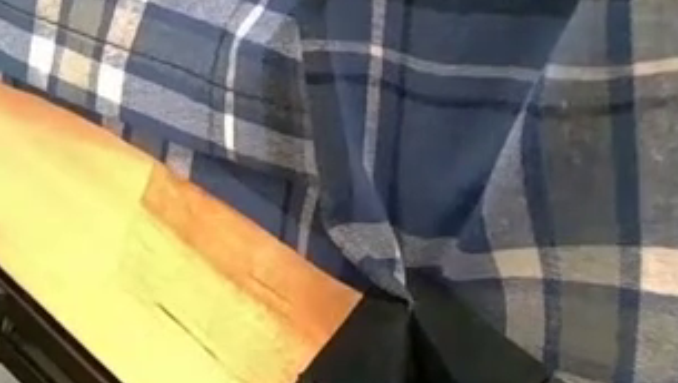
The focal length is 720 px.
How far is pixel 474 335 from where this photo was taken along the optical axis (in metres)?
0.085

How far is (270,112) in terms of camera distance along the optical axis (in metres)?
0.118

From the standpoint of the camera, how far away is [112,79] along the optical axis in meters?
0.129

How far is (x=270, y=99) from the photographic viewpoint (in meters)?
0.118

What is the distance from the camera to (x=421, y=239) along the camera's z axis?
0.372 ft

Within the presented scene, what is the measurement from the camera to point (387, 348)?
82 millimetres

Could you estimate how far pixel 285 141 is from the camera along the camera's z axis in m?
0.118
